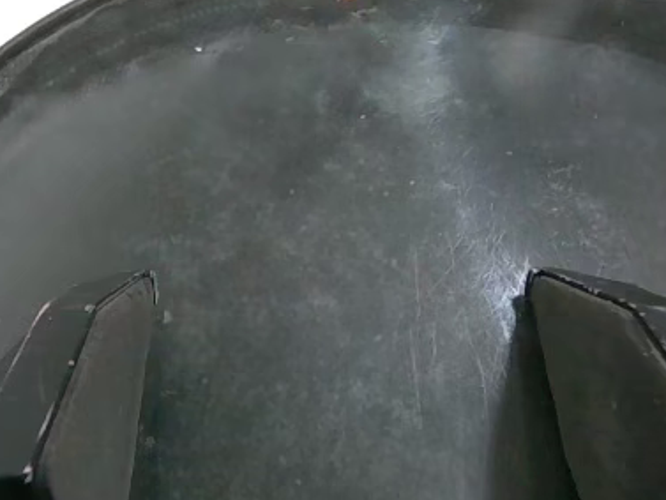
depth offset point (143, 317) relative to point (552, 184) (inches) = -0.9
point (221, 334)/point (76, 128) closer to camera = point (221, 334)
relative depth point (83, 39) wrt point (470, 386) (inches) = 1.2
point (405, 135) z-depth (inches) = 4.9
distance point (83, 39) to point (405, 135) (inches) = 2.6
